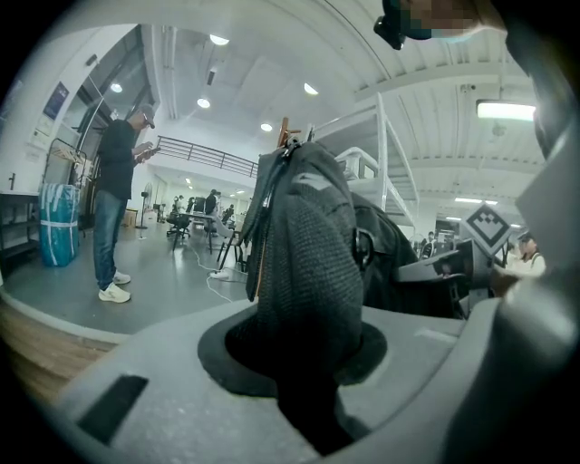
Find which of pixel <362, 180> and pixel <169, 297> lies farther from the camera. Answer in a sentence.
That would be pixel <169, 297>.
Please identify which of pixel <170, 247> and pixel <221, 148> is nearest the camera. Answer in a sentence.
That's pixel <170, 247>.
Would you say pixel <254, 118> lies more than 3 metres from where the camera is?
Yes.
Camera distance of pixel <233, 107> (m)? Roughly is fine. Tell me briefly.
Roughly 4.1 metres from the viewpoint.
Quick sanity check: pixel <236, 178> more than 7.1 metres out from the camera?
No.
